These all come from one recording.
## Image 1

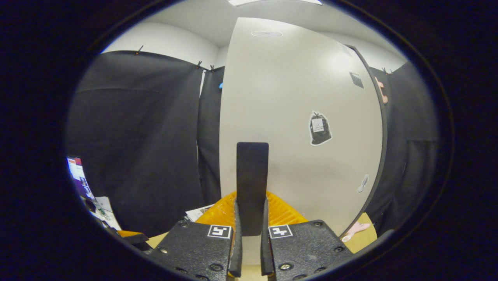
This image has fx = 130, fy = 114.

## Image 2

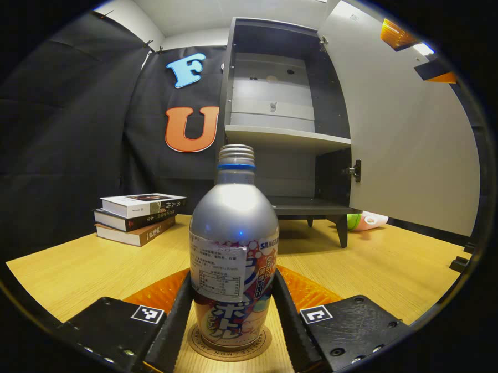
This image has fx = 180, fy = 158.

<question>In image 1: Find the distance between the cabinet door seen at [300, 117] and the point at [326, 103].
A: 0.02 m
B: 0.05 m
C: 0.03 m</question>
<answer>B: 0.05 m</answer>
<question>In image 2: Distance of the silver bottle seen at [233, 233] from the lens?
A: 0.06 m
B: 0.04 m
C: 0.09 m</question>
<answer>C: 0.09 m</answer>
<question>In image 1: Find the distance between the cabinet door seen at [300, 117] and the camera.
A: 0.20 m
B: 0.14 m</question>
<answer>B: 0.14 m</answer>
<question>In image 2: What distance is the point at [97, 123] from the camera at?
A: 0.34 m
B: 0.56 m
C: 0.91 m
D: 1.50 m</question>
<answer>B: 0.56 m</answer>
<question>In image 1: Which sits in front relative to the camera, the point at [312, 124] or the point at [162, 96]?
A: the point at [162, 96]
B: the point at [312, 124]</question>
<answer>B: the point at [312, 124]</answer>
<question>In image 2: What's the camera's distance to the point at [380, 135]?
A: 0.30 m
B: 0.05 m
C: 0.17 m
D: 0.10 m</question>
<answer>A: 0.30 m</answer>
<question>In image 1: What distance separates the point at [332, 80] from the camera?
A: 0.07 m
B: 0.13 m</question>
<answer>B: 0.13 m</answer>
